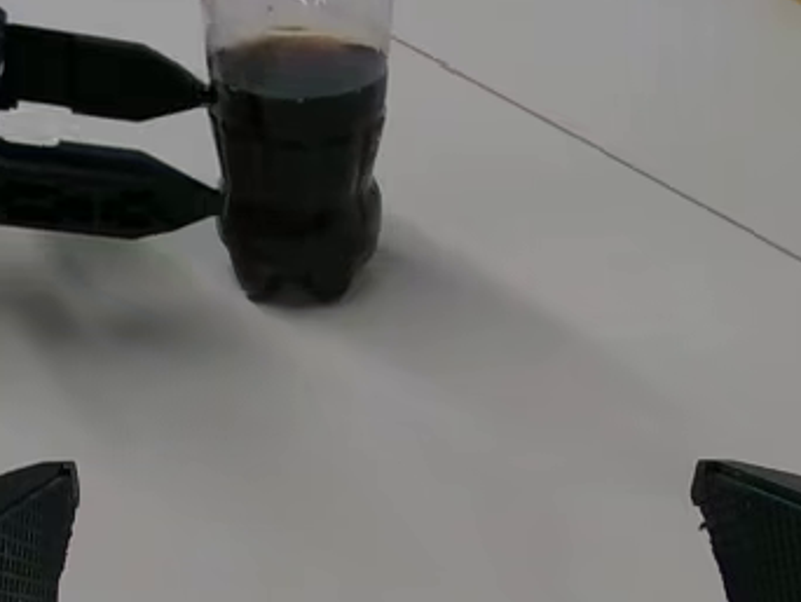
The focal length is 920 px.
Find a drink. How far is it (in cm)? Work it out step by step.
Position in the image: (300, 99)
Edge pixels: (223, 167), (373, 167)
Apparent size = 373 - 223 = 150 px
Real size ≈ 5.0 cm
Distance from the camera = focal length · real size / apparent size = 920 · 5.0 / 150 = 30.7 cm
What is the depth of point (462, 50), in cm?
52.1
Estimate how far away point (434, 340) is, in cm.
32.8
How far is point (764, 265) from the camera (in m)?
0.36
